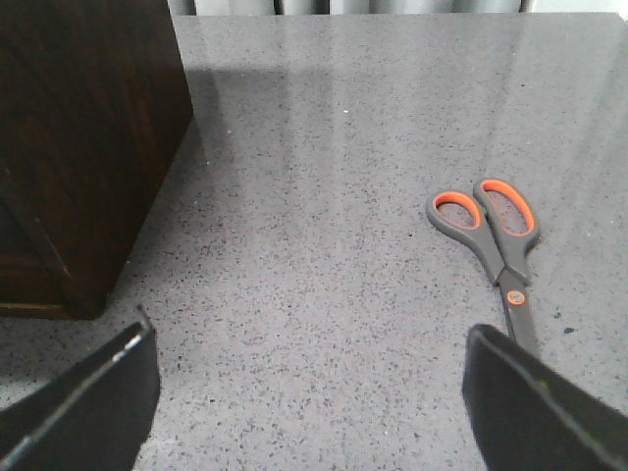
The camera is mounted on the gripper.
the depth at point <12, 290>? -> The camera is 29.7 cm from point <12, 290>.
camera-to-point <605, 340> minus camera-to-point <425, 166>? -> Something like -12.7 cm.
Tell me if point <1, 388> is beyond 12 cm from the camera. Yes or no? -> Yes.
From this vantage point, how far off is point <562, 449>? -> Its depth is about 7.6 cm.
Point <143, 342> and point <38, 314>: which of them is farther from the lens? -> I think point <38, 314>.
